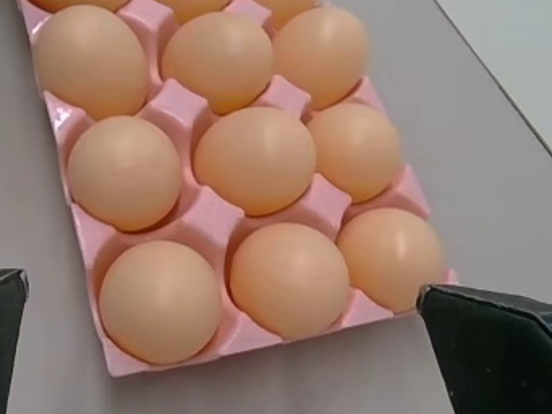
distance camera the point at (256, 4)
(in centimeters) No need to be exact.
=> Maybe 28 cm.
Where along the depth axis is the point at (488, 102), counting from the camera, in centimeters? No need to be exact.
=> Estimated at 36 cm.
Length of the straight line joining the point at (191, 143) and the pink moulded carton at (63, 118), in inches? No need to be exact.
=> 2 in
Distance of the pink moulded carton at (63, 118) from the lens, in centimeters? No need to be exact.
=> 21 cm from the camera.
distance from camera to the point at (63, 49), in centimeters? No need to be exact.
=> I'd say 22 cm.
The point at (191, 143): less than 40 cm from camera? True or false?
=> True
